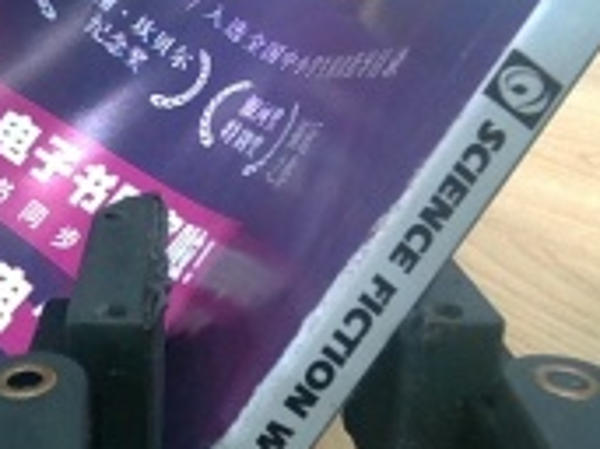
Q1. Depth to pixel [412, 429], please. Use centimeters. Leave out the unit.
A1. 7.7

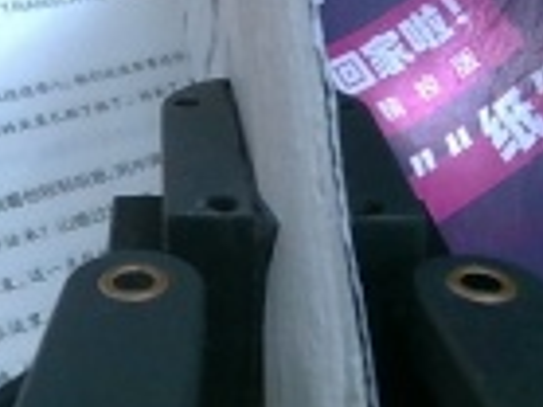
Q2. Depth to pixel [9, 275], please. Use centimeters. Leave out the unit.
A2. 13.4

